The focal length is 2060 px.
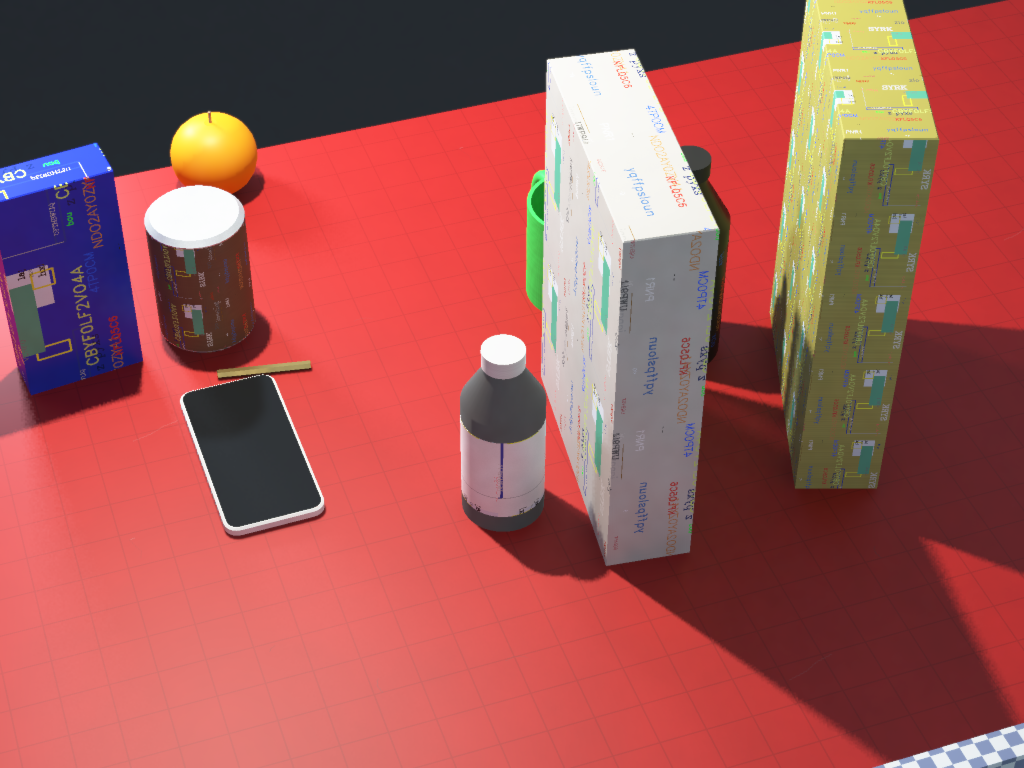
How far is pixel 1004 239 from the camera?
168.1 cm

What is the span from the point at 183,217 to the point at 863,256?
51.0 centimetres

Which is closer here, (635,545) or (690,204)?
(690,204)

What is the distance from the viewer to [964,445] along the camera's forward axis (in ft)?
4.93

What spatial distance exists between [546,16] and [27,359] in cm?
190.0

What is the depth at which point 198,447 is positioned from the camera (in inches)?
58.58

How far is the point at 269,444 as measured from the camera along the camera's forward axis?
149.0 cm

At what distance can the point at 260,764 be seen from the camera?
1.29 m

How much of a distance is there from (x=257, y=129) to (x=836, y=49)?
1825mm

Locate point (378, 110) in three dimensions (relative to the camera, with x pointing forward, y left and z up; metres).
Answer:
(3.090, 0.201, 0.411)

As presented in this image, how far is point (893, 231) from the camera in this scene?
1.31m

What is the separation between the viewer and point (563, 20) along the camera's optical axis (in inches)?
128.82

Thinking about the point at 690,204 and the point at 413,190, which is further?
the point at 413,190

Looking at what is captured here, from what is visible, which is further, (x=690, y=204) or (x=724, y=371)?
(x=724, y=371)

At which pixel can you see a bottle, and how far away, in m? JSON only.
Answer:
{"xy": [503, 439], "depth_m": 1.378}

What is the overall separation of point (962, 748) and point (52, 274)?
0.72 m

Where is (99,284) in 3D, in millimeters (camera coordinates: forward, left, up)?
(1502, 301, 73)

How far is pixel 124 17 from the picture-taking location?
10.738 feet
